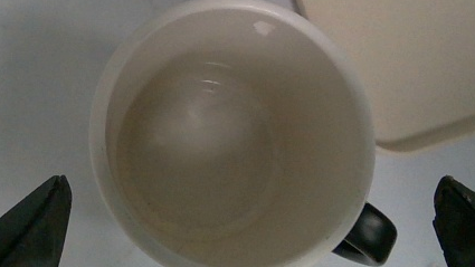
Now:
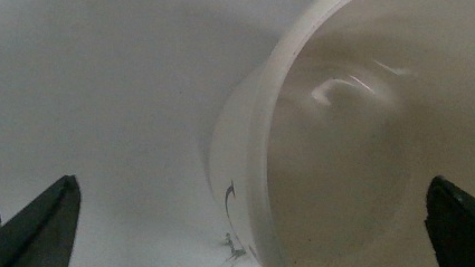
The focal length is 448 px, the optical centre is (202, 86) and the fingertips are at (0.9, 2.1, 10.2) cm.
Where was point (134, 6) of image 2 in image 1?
[52, 45]
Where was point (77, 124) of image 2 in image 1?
[10, 139]
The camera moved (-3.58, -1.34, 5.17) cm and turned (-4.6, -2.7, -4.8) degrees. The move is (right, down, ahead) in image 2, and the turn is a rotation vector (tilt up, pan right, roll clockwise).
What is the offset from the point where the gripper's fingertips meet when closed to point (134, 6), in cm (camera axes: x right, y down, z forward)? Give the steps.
Same point in image 1: (52, 45)
Lens distortion: small
With the camera's turn undone = (52, 45) rotated by (4.6, 2.7, 4.8) degrees = (79, -2)
Shift in x = 79 − 134 = -55 px
Pixels from centre = 79 − 202 = -123 px
Depth = (focal length × move right − pixels from centre × move ahead) / shift = (448 × (-3.58) − (-123) × 5.17) / (-55) = (-1603.84 − (-635.91)) / (-55) = -967.93 / (-55) = 17.6 cm
Right of the camera = (x − centre x) × depth / focal length = (134 − 202) × 17.6 / 448 = -2.7 cm
Down from the camera = (y − centre y) × depth / focal length = (6 − 86) × 17.6 / 448 = -3.1 cm
From the fingertips = (right, down, depth) − fingertips = (-2.7, -3.1, 17.6) − (0.9, 2.1, 10.2) = (-3.6, -5.2, 7.4) cm
Would closing now pinch that exact spot? no
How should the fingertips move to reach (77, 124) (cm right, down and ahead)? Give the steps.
Same point in image 1: (10, 139)
Lens distortion: small
With the camera's turn undone = (10, 139) rotated by (4.6, 2.7, 4.8) degrees = (33, 87)
Shift in x = 33 − 77 = -44 px
Pixels from centre = 33 − 202 = -169 px
Depth = (focal length × move right − pixels from centre × move ahead) / shift = (448 × (-3.58) − (-169) × 5.17) / (-44) = (-1603.84 − (-873.73)) / (-44) = -730.11 / (-44) = 16.6 cm
Right of the camera = (x − centre x) × depth / focal length = (77 − 202) × 16.6 / 448 = -4.6 cm
Down from the camera = (y − centre y) × depth / focal length = (124 − 86) × 16.6 / 448 = 1.4 cm
From the fingertips = (right, down, depth) − fingertips = (-4.6, 1.4, 16.6) − (0.9, 2.1, 10.2) = (-5.5, -0.7, 6.4) cm
Would closing now pinch that exact spot? no
